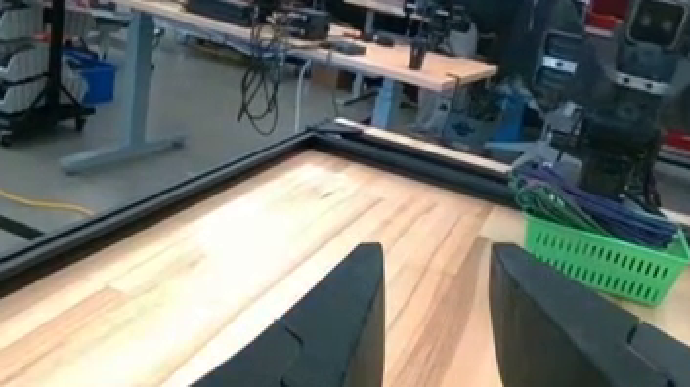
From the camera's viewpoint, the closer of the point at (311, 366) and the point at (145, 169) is the point at (311, 366).
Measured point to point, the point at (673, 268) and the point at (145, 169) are 104.2 inches apart.
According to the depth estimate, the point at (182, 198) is 23.2 inches from the camera.
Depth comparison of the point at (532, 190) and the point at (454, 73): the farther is the point at (454, 73).
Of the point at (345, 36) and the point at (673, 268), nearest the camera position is the point at (673, 268).
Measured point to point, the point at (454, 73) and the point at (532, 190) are 61.3 inches apart.
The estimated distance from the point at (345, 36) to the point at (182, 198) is 75.3 inches.
